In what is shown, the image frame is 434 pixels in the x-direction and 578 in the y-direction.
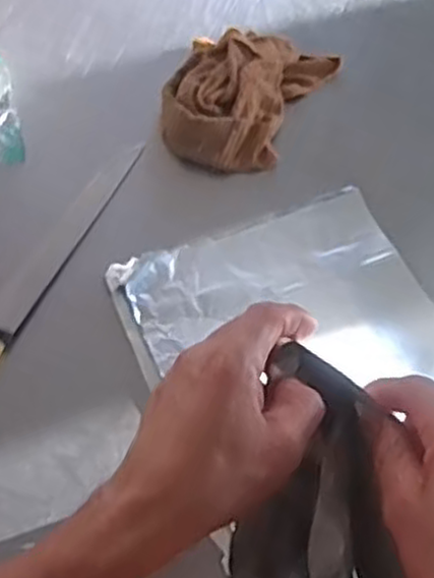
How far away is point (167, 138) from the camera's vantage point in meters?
0.87

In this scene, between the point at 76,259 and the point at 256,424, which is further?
the point at 76,259

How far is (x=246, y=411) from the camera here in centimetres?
36.0

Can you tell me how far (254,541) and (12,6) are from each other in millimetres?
809

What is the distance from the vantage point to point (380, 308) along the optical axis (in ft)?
2.61

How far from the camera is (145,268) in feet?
2.57

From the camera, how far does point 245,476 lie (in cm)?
35.4

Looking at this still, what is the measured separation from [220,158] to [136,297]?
0.677ft

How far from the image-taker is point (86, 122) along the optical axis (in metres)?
0.87

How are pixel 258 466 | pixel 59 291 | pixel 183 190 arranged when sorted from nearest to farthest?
pixel 258 466
pixel 59 291
pixel 183 190

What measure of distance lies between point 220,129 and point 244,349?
0.53 m

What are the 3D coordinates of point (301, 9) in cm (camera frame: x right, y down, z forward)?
(11.2, -37.6, 99.9)

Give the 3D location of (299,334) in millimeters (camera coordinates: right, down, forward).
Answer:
(46, 25, 428)

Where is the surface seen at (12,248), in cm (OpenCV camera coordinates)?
(-22.2, -4.4, 78.8)

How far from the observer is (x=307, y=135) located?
35.77 inches

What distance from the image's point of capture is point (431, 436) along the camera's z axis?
1.178ft

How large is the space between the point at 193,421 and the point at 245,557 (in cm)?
9.2

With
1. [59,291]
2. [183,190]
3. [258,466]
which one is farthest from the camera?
[183,190]

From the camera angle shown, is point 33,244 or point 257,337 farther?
point 33,244

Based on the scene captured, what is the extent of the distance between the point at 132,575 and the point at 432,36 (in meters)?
0.87

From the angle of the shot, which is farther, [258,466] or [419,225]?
[419,225]

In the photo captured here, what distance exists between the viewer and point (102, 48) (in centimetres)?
94.1

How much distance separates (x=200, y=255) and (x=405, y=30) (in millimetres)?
456
